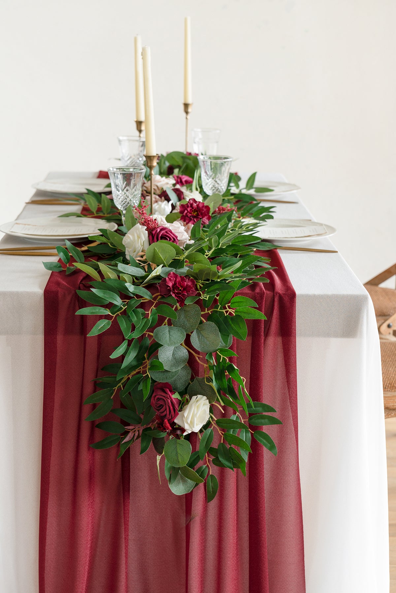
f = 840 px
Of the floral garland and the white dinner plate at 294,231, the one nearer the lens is the floral garland.
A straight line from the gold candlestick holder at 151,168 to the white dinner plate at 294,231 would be 0.4 m long.
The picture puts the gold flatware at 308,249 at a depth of 1.9 m.
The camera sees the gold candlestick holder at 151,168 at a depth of 1.8 m.
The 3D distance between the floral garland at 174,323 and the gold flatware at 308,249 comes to 0.5 m.
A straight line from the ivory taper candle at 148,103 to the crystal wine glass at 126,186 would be 0.2 m long.
